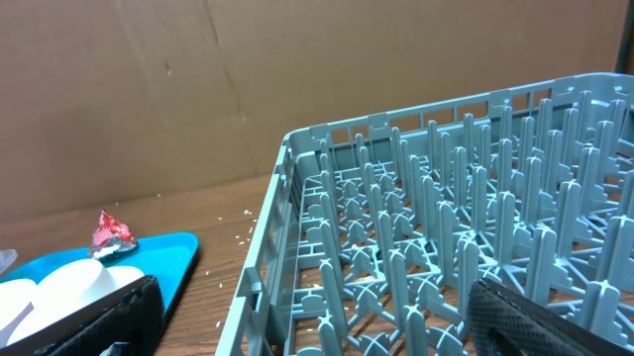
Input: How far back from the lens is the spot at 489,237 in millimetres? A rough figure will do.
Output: The camera sees the spot at 489,237 at a depth of 342 millimeters.
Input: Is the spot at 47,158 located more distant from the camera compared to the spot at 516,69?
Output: Yes
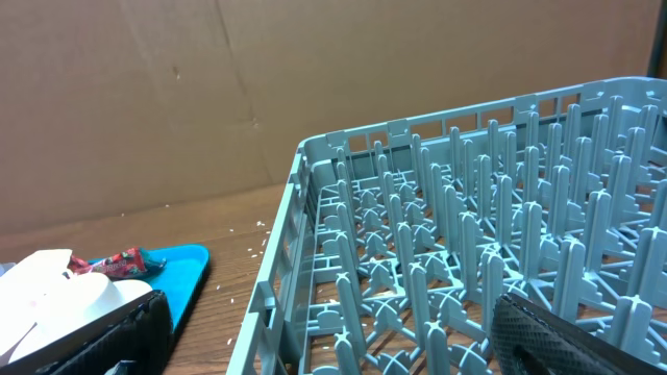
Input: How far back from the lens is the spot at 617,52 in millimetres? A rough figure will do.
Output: The camera sees the spot at 617,52 at a depth of 537 millimeters.
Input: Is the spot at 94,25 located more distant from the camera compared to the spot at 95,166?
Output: No
